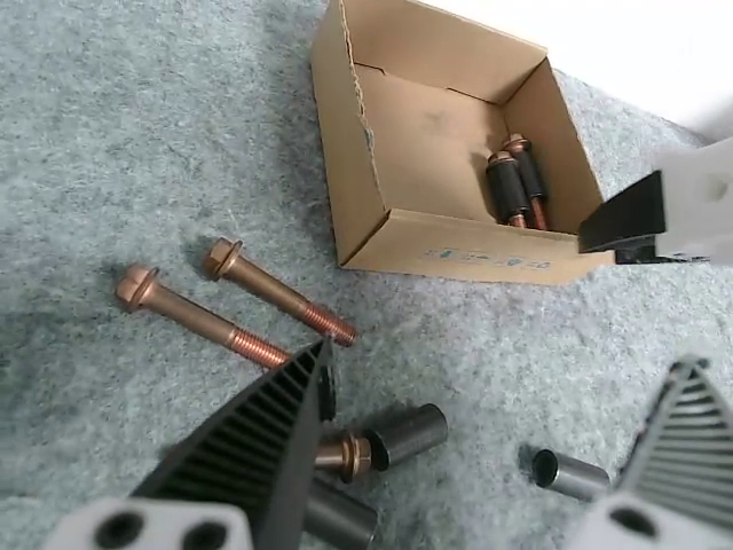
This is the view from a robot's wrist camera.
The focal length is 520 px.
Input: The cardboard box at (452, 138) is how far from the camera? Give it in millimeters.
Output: 340 millimeters
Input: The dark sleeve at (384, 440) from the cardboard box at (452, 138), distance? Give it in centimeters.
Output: 20.9 centimeters
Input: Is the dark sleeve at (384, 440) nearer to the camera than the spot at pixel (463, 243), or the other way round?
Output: the dark sleeve at (384, 440)
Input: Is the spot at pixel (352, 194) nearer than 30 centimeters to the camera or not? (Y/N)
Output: Y
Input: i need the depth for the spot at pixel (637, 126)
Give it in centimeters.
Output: 47.1 centimeters
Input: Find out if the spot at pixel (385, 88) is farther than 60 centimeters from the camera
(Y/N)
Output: N
